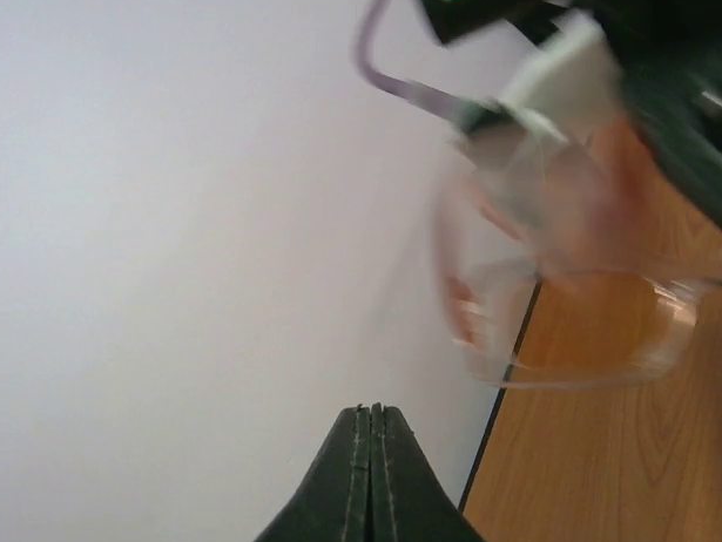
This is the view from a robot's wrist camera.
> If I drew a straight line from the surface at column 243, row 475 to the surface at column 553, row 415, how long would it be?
around 31.3 cm
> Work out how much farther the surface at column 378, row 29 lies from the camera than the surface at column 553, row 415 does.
around 16.6 cm
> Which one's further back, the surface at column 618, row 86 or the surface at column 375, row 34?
the surface at column 375, row 34
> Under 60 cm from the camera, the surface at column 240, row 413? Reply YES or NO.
YES
